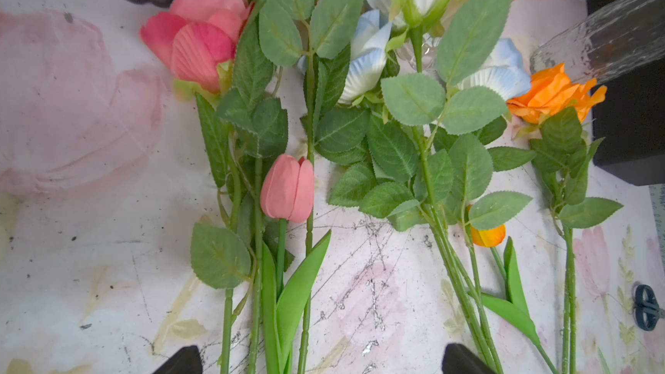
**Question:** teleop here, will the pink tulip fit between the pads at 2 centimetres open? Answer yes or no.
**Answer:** No.

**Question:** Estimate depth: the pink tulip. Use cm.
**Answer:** 17.2 centimetres.

